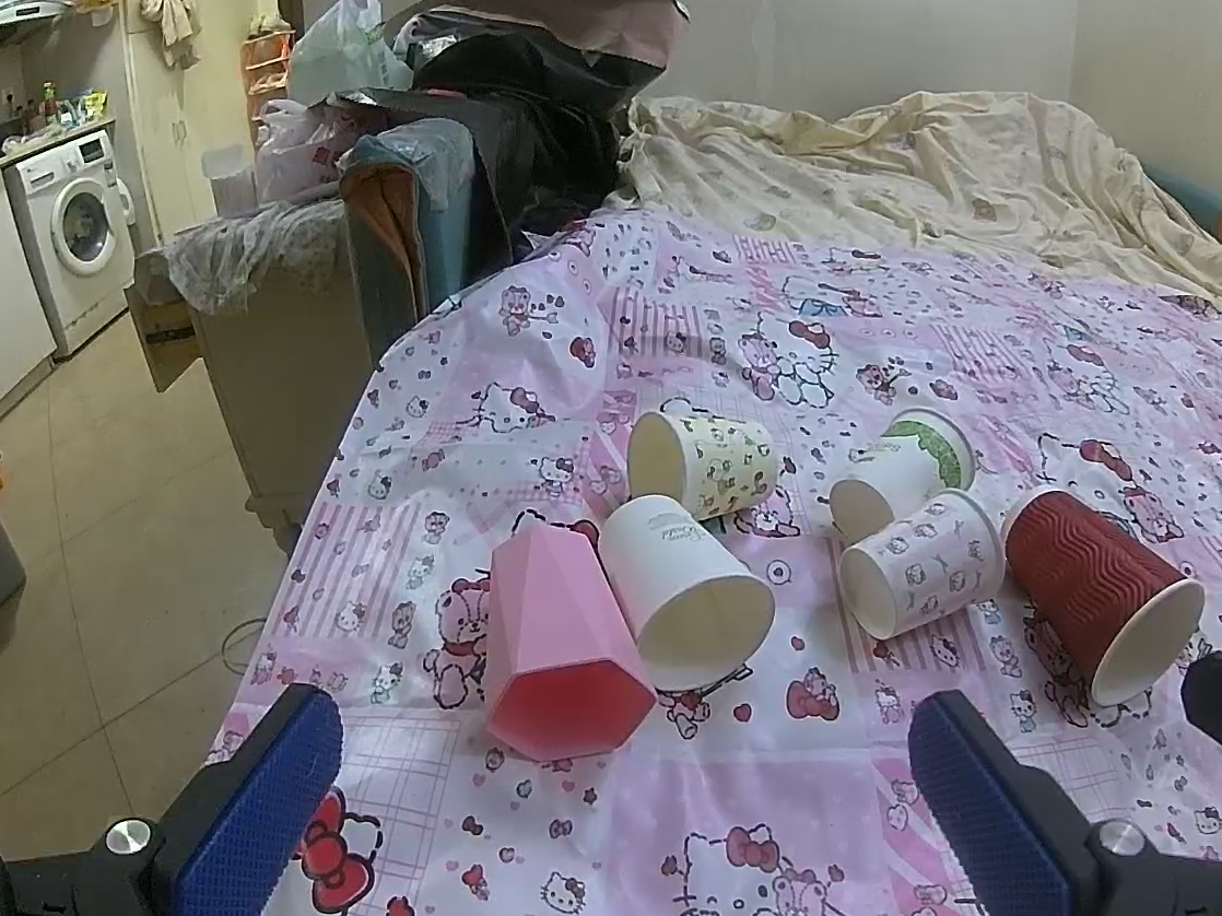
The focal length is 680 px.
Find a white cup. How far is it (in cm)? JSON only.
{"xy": [689, 590], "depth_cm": 28.2}
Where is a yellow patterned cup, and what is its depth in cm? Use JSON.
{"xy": [707, 460], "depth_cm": 36.8}
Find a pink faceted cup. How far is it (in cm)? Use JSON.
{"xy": [559, 635], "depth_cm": 25.4}
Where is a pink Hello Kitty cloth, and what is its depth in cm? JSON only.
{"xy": [728, 848], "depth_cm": 25.1}
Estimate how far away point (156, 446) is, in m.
1.375
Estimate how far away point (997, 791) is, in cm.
7.5
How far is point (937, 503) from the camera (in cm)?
33.9
